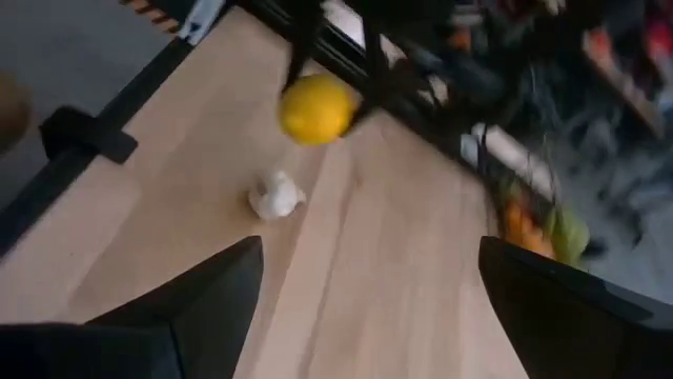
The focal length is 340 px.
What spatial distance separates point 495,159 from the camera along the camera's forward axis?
0.626m

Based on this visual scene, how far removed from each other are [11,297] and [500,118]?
0.526m

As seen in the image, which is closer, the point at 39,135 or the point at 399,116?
the point at 39,135

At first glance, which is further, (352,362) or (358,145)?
(358,145)

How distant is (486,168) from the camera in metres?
0.591

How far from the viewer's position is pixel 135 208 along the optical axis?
0.266 metres

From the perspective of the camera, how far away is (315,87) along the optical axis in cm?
23.0

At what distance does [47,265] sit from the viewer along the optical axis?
222mm

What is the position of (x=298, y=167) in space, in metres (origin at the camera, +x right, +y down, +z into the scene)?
(-0.046, -0.026, 0.377)

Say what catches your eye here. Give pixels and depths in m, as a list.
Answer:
- garlic bulb (276, 197): 0.300 m

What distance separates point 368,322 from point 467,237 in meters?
0.237

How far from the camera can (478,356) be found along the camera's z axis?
1.381ft

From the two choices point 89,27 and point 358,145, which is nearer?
point 89,27

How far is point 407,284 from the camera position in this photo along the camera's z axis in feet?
1.311

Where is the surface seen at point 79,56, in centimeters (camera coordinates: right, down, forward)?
(-22.6, -11.7, 29.2)

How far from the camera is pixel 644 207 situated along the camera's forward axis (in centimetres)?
375.8

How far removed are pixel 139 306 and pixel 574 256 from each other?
0.624 meters

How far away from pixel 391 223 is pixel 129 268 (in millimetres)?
283
